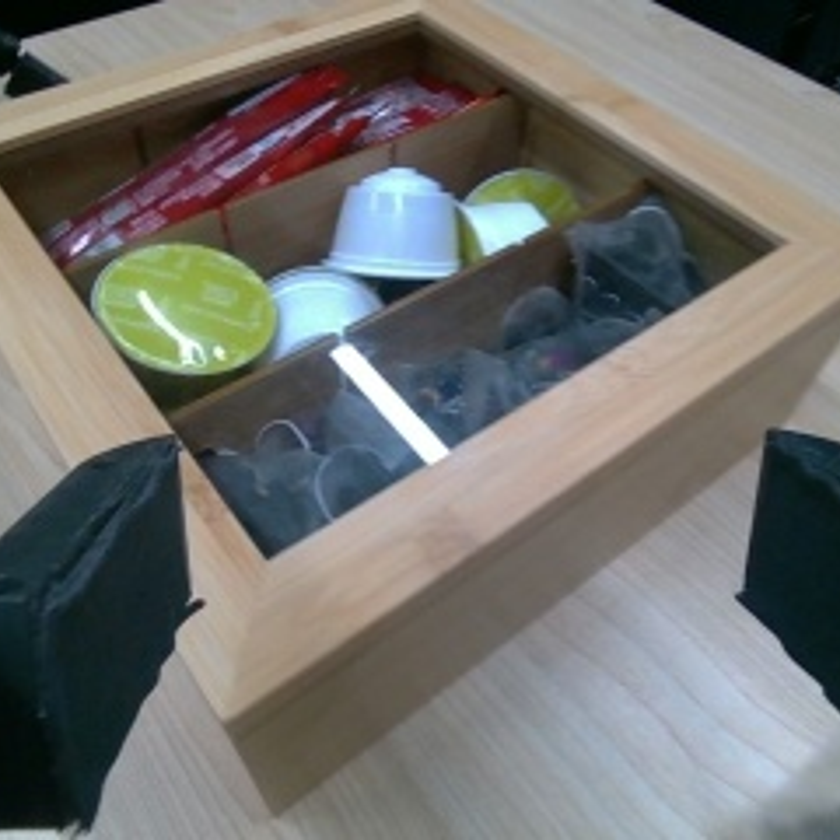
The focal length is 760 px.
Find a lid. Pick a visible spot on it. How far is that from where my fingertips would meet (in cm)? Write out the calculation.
Where the fingertips would meet: pixel (464, 464), depth ≈ 11.2 cm
Lid: pixel (180, 302), depth ≈ 22.6 cm
Ahead = object depth - fingertip depth = 22.6 - 11.2 = 11.4 cm
Right of the fingertips ≈ -7.5 cm
Down from the fingertips ≈ -4.1 cm
Straight-line distance = sqrt(ahead^2 + right^2 + down^2) = sqrt(11.4^2 + (-7.5)^2 + (-4.1)^2) = 14.2 cm
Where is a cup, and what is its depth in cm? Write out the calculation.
Position in the image: (397, 211)
Edges: (337, 224), (456, 224)
Span in the image = 456 - 337 = 119 px
Real span ≈ 4.1 cm
Depth = focal length * real span / span in the image = 760 * 4.1 / 119 = 26.2 cm
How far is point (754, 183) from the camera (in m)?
0.25
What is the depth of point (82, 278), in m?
0.23
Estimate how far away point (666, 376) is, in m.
0.20
